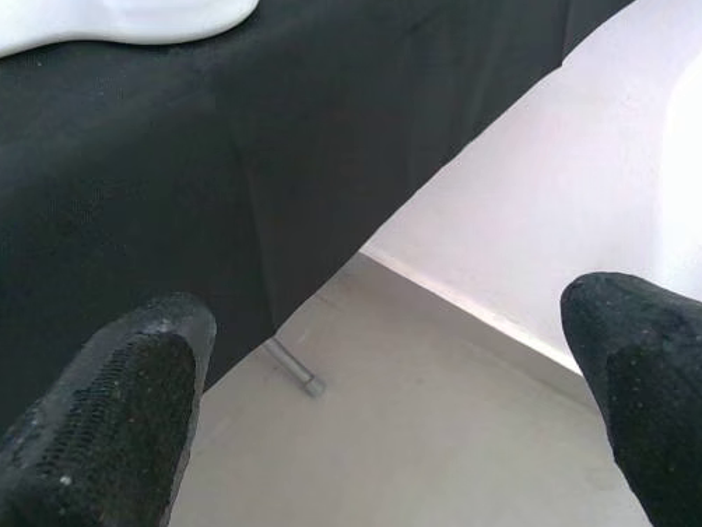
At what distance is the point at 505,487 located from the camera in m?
0.895

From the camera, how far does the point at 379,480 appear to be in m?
0.878

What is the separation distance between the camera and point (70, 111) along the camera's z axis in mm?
151

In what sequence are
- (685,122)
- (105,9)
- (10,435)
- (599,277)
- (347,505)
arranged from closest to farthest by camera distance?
(10,435)
(599,277)
(105,9)
(685,122)
(347,505)

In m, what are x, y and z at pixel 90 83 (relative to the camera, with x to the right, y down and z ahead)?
(-0.073, -0.050, 0.158)

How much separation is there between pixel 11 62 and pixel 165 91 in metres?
0.042

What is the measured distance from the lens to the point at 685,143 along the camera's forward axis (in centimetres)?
58.4

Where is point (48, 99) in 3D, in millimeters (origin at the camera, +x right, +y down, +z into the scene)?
(-81, -44, 151)

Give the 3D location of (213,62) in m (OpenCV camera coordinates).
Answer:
(-0.041, -0.060, 0.170)

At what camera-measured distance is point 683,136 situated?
1.907 feet

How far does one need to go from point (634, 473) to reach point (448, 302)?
0.941 metres

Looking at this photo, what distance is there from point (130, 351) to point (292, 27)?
5.71 inches

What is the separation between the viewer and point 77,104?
0.500ft

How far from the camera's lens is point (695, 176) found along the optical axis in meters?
0.599

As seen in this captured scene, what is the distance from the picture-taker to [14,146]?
0.141 meters

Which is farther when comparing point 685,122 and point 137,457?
point 685,122

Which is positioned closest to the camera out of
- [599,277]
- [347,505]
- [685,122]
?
[599,277]

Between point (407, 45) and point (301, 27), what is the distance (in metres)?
0.060

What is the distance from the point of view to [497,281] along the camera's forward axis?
891 millimetres

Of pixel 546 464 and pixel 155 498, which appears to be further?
pixel 546 464

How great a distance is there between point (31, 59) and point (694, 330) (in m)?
0.172

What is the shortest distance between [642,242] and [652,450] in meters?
0.695

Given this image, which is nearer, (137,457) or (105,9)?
(137,457)
